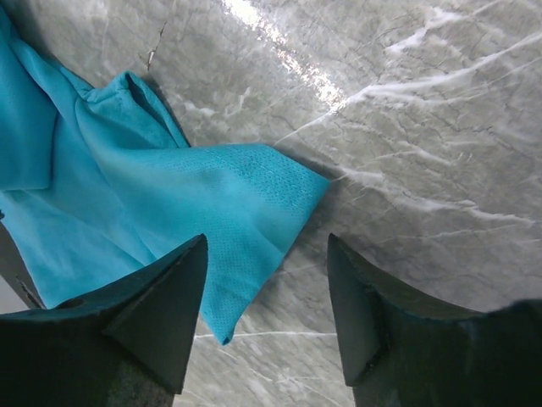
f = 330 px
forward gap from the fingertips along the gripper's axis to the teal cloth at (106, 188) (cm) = 6
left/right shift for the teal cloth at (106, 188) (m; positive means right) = -0.10
